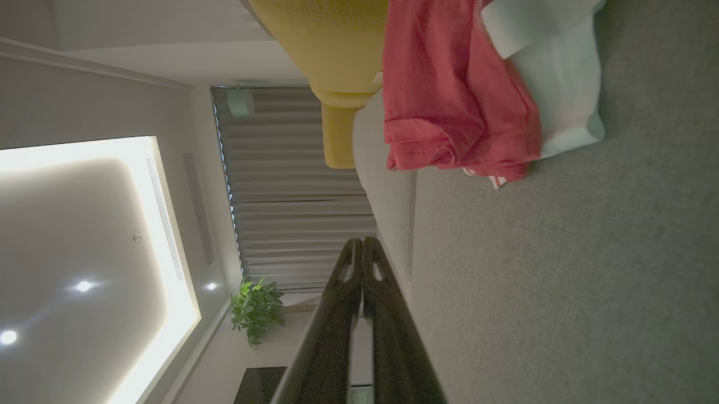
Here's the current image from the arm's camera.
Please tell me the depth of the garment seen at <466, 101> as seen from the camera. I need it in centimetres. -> 16.2 centimetres, roughly.
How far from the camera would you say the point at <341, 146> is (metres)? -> I'd estimate 2.922 metres.
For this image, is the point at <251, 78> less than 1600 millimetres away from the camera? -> no
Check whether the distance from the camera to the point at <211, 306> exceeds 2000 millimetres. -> yes
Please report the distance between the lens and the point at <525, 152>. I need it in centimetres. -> Its depth is about 14.0 centimetres.
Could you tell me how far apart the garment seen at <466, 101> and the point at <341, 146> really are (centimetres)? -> roughly 287.1 centimetres
